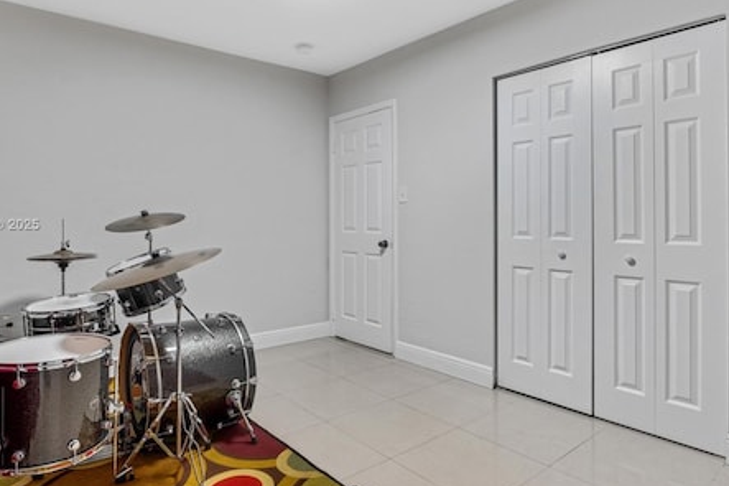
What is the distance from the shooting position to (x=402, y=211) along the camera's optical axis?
3820 millimetres

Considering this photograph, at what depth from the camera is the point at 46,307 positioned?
95.9 inches

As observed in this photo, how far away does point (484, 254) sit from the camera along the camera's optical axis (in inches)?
127

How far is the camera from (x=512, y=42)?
299 centimetres

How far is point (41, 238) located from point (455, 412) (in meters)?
2.89

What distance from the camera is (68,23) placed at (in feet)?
10.1

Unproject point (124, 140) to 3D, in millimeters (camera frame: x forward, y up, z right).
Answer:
(3358, 754, -1769)

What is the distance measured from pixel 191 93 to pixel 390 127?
1.64m

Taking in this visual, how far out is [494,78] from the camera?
10.2ft

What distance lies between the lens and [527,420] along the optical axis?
2723 millimetres

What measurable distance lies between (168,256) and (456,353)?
2.18 metres

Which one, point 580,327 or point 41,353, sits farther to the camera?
point 580,327

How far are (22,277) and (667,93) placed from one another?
12.9 feet

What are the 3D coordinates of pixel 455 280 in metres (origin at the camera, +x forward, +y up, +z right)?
(3.44, -0.27, 0.66)

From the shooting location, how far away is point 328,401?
3.00 metres

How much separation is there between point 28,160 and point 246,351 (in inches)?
79.0

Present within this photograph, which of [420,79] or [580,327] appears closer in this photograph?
[580,327]

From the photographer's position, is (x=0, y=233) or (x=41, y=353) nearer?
(x=41, y=353)

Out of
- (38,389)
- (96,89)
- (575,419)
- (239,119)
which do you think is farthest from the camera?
(239,119)

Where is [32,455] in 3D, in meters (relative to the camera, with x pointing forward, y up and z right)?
(1.65, -0.75, -1.18)

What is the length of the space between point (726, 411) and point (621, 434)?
1.64 feet

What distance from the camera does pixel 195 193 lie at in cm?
371

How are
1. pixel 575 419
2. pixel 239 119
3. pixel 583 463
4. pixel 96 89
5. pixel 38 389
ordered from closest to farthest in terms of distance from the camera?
pixel 38 389 → pixel 583 463 → pixel 575 419 → pixel 96 89 → pixel 239 119
